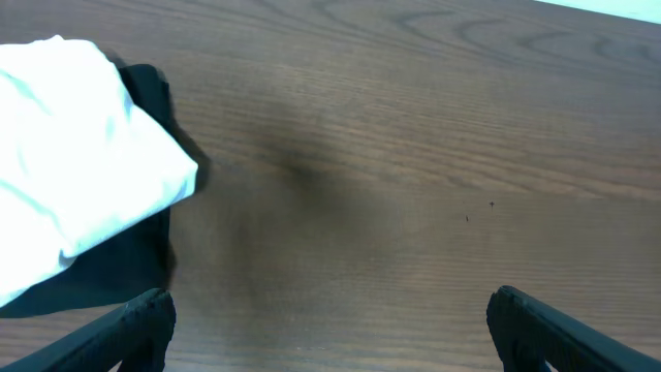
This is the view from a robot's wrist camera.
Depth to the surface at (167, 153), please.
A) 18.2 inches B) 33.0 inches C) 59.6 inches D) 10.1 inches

D

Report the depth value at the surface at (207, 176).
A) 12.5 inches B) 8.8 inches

A

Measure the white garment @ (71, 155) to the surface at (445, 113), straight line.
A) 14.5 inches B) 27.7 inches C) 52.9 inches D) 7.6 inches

A

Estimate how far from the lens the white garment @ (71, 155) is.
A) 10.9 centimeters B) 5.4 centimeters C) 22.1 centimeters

C

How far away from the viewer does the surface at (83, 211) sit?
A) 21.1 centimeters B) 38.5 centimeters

A

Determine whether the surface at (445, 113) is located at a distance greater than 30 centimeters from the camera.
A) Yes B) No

A

